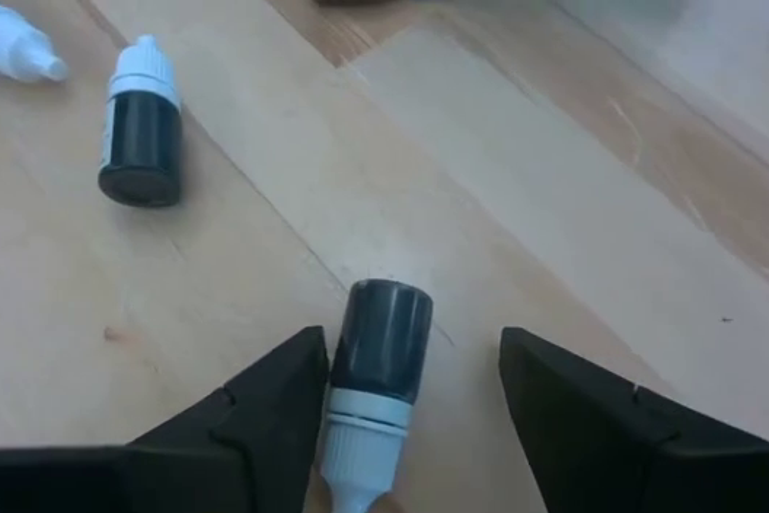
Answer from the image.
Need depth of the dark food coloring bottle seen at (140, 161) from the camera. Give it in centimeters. 10.5 cm.
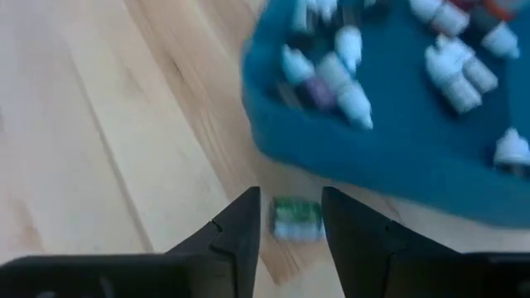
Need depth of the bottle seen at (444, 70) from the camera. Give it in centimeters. 17.4 cm.
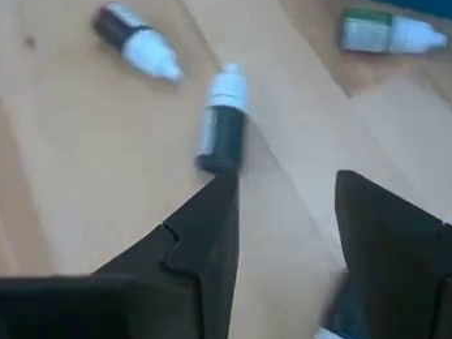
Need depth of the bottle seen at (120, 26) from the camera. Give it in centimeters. 18.9 cm.
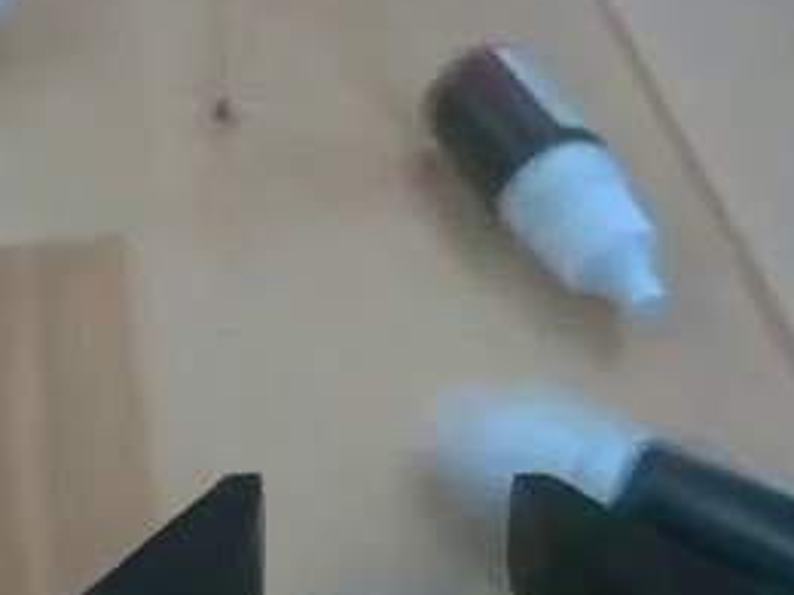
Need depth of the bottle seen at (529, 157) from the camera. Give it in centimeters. 14.3 cm.
